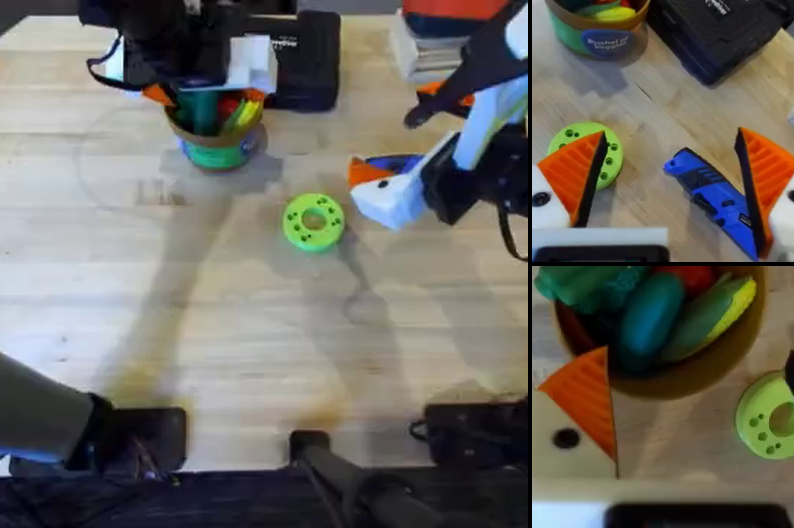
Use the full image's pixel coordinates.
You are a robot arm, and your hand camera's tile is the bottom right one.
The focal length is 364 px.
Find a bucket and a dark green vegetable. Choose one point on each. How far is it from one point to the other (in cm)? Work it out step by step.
Bucket: at (740, 323), depth ≈ 25.1 cm
Dark green vegetable: at (649, 318), depth ≈ 23.2 cm
Difference across the image ≈ 6.4 cm
Depth difference = 25.1 - 23.2 = 1.9 cm
Straight-line distance = √(difference across the image² + depth difference²) = √(6.4² + 1.9²) = 6.7 cm
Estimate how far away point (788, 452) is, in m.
0.37
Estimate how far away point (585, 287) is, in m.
0.19
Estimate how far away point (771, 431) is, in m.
0.36
